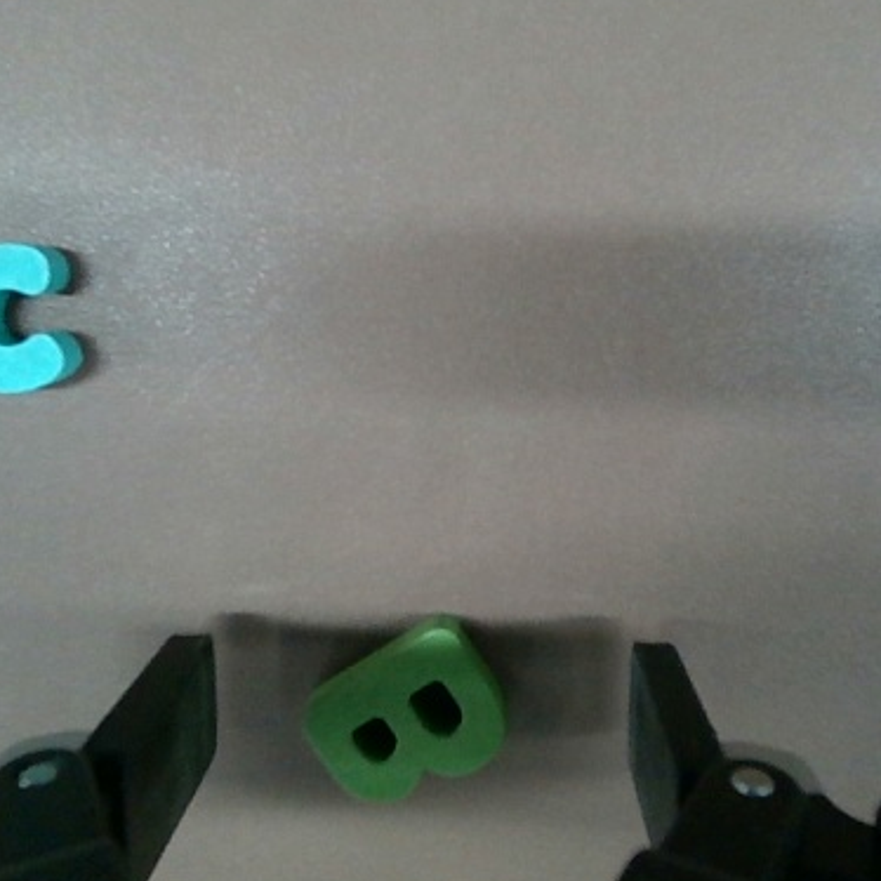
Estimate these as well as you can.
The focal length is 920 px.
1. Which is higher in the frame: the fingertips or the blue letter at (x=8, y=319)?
In the frame, the blue letter at (x=8, y=319) appears higher than the fingertips.
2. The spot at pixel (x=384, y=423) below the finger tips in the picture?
No.
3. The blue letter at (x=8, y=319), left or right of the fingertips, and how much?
7.0 cm left or so.
